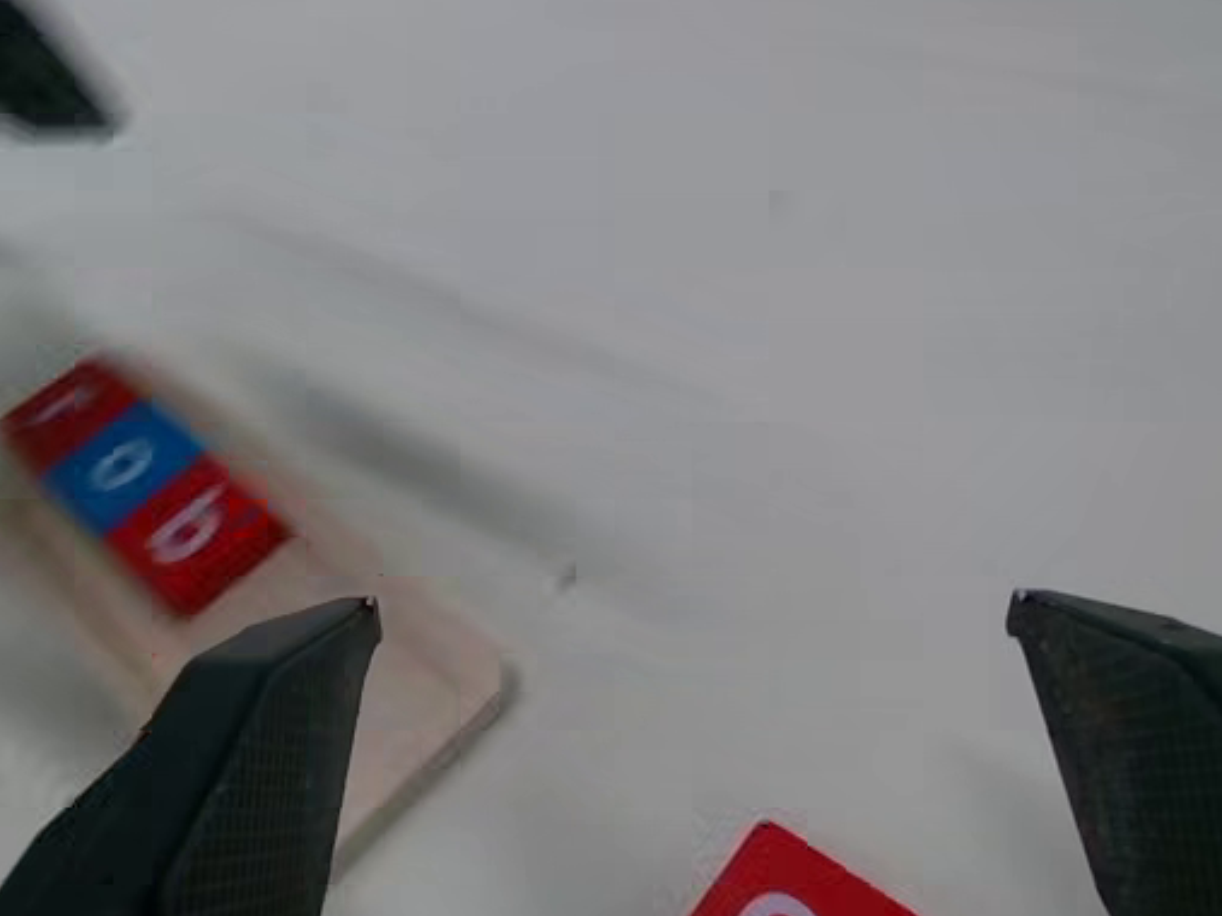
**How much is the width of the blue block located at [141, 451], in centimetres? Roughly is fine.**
About 3 cm.

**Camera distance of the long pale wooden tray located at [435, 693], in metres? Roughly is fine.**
About 0.20 m.

